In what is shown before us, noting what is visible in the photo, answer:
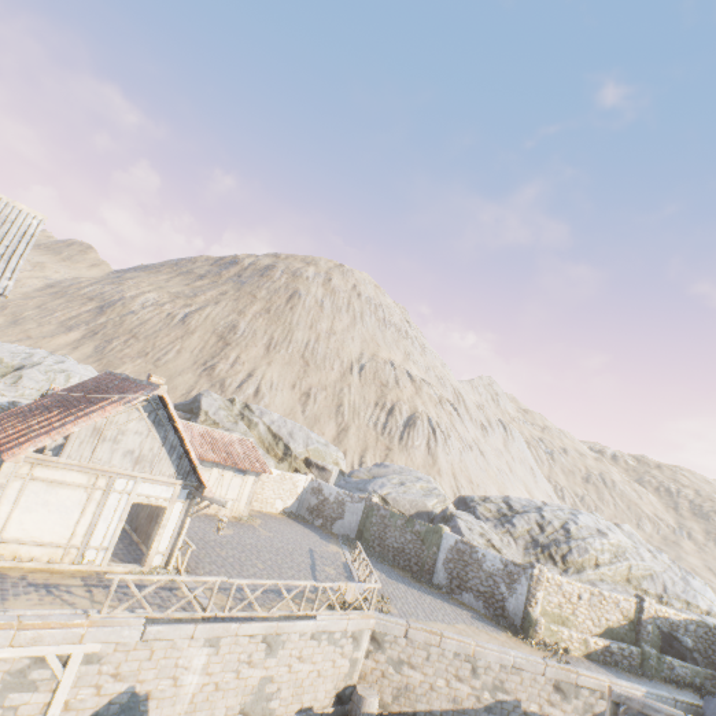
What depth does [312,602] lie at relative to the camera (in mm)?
17402

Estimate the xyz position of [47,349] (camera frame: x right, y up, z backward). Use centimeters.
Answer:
(-4202, 125, -6095)

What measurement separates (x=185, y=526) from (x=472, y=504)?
24287mm

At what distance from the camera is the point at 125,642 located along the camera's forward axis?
11929mm

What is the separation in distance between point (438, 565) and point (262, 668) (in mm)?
13888

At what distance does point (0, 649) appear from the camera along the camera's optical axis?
10.2m

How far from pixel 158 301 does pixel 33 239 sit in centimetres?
6917

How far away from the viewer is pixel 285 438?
3828 centimetres

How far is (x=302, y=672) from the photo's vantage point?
15645 millimetres

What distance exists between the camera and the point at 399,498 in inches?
1284

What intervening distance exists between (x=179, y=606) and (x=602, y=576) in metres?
25.7

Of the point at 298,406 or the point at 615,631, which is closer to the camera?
the point at 615,631

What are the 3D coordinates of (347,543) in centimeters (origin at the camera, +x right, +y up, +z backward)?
(-61, -1195, -2885)

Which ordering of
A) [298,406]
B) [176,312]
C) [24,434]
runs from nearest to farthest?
1. [24,434]
2. [298,406]
3. [176,312]

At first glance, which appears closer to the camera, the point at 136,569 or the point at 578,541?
the point at 136,569

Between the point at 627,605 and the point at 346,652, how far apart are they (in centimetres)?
1531

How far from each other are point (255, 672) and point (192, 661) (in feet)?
7.83

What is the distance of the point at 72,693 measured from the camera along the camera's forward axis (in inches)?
442

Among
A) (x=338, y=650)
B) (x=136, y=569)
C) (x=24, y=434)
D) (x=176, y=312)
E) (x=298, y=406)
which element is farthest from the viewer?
(x=176, y=312)

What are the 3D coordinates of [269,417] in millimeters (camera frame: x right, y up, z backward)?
(-7878, -5344, -39990)

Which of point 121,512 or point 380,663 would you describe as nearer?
point 121,512

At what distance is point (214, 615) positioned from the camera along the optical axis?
13.6 m

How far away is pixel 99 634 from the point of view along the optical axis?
11.4 meters
